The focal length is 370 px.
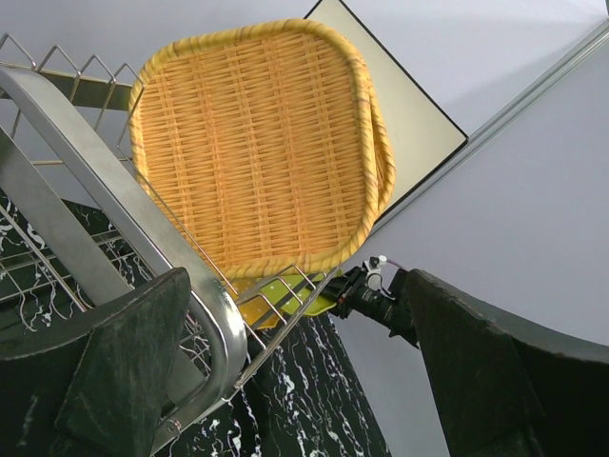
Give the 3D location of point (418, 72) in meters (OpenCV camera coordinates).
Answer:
(0.223, -0.315, 0.730)

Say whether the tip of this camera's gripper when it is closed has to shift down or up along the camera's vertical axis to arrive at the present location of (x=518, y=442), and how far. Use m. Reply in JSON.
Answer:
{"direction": "down", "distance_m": 0.024}

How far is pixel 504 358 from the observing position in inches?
3.13

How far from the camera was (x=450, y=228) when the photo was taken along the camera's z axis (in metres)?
0.932

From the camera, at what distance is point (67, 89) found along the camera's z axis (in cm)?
27.6

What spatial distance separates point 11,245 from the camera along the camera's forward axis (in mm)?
544

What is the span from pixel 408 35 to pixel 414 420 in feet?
2.671

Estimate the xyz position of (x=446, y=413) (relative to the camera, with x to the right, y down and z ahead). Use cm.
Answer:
(4.3, 5.5, 11.1)

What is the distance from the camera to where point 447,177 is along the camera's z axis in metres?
0.972

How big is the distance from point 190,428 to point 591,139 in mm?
959

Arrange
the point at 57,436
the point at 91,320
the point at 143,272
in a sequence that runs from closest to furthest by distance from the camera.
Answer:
the point at 57,436, the point at 91,320, the point at 143,272

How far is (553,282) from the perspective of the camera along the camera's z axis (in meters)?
0.765

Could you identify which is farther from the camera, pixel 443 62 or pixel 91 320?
pixel 443 62

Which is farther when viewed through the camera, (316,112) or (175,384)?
(316,112)

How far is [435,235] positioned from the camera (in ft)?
3.121

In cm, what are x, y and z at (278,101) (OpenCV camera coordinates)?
(-2.3, -10.7, 30.3)

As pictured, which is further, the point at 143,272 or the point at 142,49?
the point at 143,272

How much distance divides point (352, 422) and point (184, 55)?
0.799m

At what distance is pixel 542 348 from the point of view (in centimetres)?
7.1

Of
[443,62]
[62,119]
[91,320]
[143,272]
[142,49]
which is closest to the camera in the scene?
[91,320]

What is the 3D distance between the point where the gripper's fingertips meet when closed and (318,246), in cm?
14.8

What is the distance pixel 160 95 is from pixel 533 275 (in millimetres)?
805

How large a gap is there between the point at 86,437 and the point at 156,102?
29.0 cm

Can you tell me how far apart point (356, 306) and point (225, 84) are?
22.56 inches

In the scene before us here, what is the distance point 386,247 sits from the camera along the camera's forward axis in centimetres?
103.1

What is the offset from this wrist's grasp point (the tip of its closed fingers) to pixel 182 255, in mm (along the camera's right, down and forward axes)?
(-52, -9, 11)

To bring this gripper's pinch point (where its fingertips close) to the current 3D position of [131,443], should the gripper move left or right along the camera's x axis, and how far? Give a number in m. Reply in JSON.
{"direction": "left", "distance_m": 0.044}
